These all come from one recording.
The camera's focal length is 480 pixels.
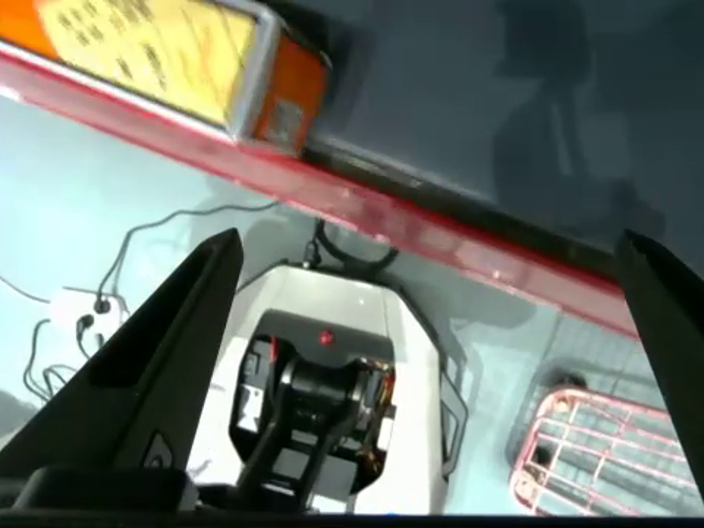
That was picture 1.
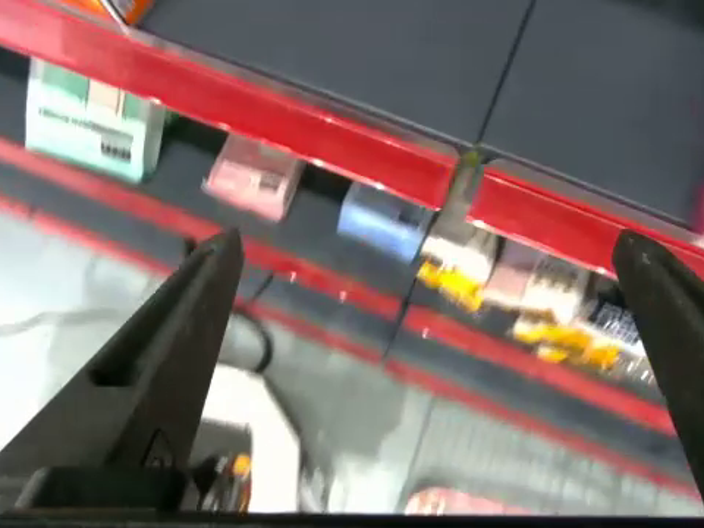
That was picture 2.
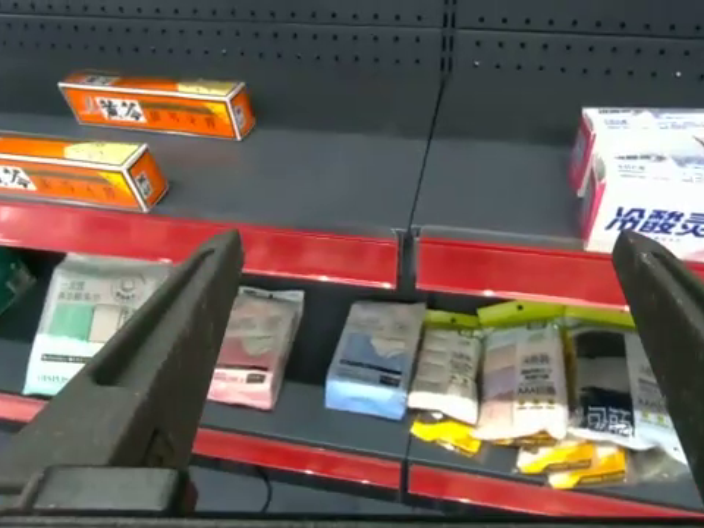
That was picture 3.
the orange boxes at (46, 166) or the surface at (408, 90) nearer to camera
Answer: orange boxes at (46, 166)
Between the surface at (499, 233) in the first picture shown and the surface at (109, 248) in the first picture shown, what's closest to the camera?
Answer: surface at (499, 233) in the first picture shown
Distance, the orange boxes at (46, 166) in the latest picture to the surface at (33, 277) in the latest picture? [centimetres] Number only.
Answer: 65.9
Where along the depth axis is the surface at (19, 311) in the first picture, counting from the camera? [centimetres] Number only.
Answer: 136.3
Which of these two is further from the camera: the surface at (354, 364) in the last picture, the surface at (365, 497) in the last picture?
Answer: surface at (365, 497) in the last picture
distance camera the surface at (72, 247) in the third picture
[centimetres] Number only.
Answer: 44.1
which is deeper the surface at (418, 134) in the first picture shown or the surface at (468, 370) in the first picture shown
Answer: surface at (468, 370) in the first picture shown
